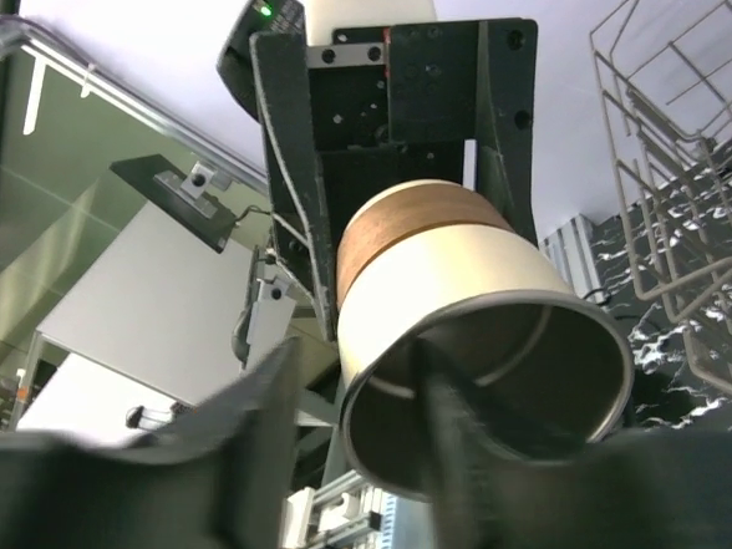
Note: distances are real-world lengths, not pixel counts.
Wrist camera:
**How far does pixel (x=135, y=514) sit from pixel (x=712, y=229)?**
Roughly 0.720 m.

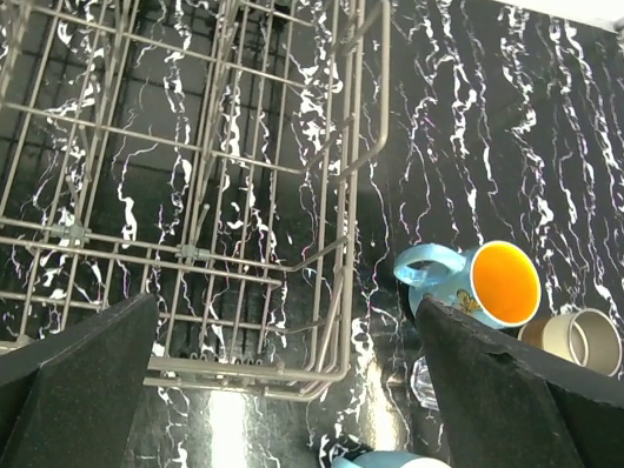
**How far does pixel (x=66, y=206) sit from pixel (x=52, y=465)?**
Roughly 0.404 m.

